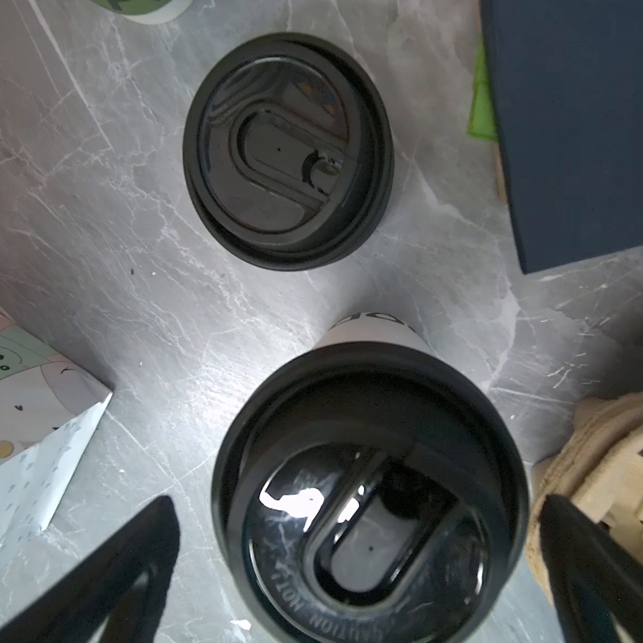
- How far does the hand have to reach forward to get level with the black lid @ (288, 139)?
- Around 89 mm to go.
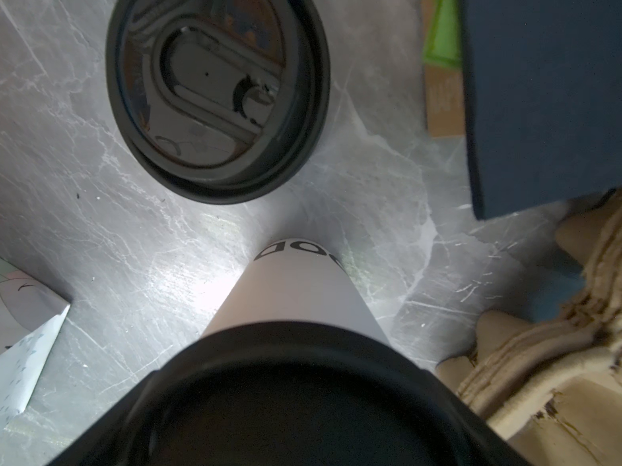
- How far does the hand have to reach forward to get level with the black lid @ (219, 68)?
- Around 42 mm to go.
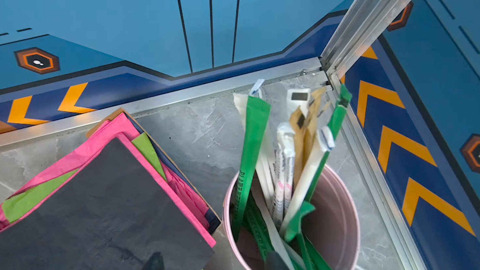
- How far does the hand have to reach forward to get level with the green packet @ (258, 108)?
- Around 58 mm to go.
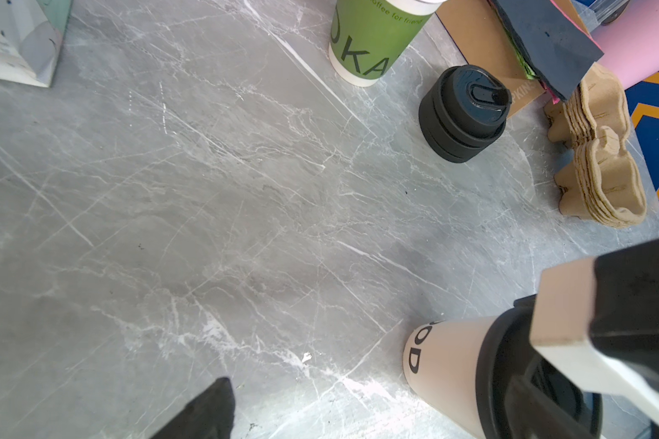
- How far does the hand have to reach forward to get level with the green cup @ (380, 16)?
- Around 203 mm to go.
